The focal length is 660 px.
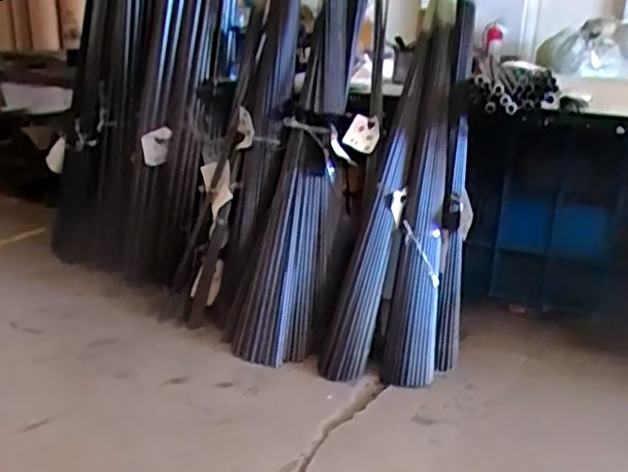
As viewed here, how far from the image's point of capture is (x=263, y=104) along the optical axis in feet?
5.55

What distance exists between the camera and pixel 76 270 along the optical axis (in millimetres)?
1898

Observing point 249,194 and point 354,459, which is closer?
point 354,459

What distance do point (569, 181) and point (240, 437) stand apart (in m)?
1.01

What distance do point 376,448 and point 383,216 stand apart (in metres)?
0.50

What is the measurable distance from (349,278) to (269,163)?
1.180 ft

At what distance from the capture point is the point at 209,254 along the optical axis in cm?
161.7

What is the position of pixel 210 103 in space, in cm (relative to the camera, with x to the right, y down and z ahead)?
(-28.2, -36.1, 180.6)

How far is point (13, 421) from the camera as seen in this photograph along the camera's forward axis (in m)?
1.18

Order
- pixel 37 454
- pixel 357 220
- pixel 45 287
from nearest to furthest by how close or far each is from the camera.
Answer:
pixel 37 454 < pixel 357 220 < pixel 45 287

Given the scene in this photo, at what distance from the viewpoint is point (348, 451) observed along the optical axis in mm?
1180

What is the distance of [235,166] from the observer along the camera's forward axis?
162.8cm

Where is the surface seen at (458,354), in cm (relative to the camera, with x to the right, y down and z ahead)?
(32.1, 26.1, 147.6)

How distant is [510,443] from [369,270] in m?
0.45

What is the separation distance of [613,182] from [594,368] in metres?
0.45

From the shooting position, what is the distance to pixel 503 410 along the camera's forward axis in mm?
1354

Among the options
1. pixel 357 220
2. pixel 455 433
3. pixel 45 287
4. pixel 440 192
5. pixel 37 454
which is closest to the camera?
pixel 37 454

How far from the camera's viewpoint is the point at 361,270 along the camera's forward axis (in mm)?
1463

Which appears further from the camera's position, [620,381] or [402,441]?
[620,381]

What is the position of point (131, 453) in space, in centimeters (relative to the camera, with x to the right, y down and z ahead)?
(-31.6, 37.7, 114.5)

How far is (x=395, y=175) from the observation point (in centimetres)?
147.0

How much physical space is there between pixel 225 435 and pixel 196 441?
0.179 ft
